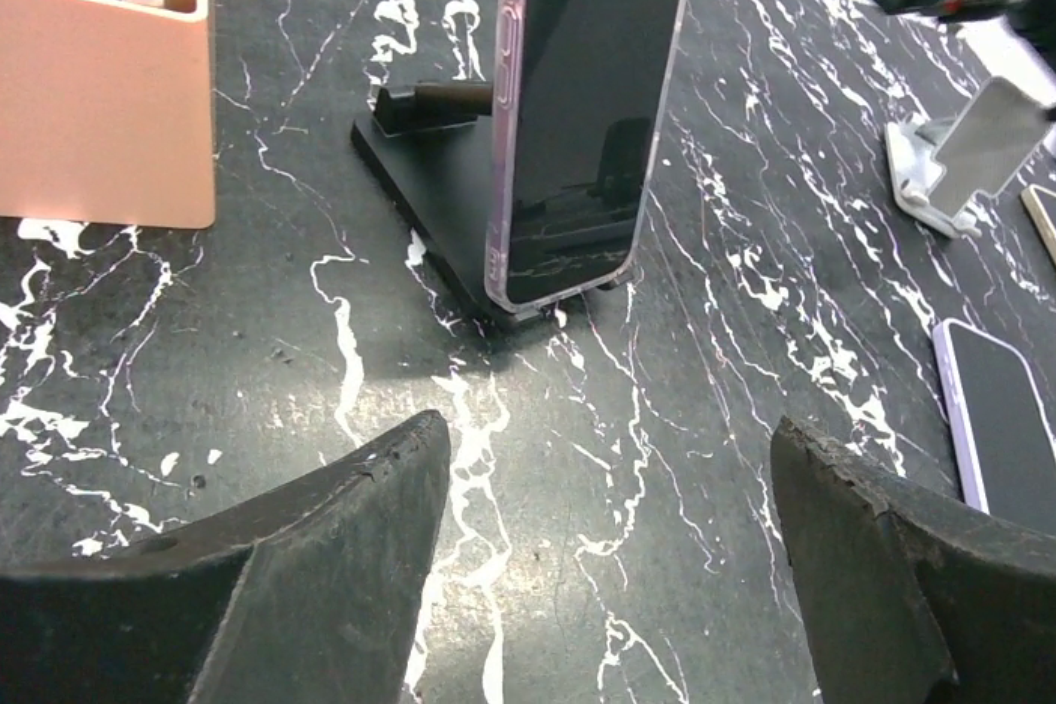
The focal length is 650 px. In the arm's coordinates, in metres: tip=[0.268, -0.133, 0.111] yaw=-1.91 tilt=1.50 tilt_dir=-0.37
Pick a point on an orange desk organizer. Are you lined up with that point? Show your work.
Orange desk organizer: pixel (101, 59)
Going straight down, the gripper lands at: (482, 554)
Error right in the picture ≈ -0.140 m
Error up in the picture ≈ 0.094 m
Picture right, in the arm's axes = (cos(yaw), sin(yaw)) = (cos(-1.91), sin(-1.91)) = (-0.333, -0.943)
Picture up, in the arm's axes = (-sin(yaw), cos(yaw)) = (0.943, -0.333)
Move = error right · picture right + error up · picture up = -0.140 · (-0.333, -0.943) + 0.094 · (0.943, -0.333) = (0.135, 0.101) m
Goal = tip + move = (0.268, -0.133) + (0.135, 0.101) = (0.403, -0.032) m
Length of the move = √(0.135² + 0.101²) = 0.169 m
Lined up (within 0.02 m)? 0.169 ≥ 0.02, so no
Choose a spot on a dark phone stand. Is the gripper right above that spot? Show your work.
Dark phone stand: pixel (424, 137)
Going straight down, the gripper lands at: (482, 554)
Error right in the picture ≈ -0.054 m
Error up in the picture ≈ 0.183 m
Picture right, in the arm's axes = (cos(yaw), sin(yaw)) = (cos(-1.91), sin(-1.91)) = (-0.333, -0.943)
Picture up, in the arm's axes = (-sin(yaw), cos(yaw)) = (0.943, -0.333)
Move = error right · picture right + error up · picture up = -0.054 · (-0.333, -0.943) + 0.183 · (0.943, -0.333) = (0.191, -0.010) m
Goal = tip + move = (0.268, -0.133) + (0.191, -0.010) = (0.459, -0.143) m
Length of the move = √(0.191² + (-0.010)²) = 0.191 m
Lined up (within 0.02 m)? 0.191 ≥ 0.02, so no
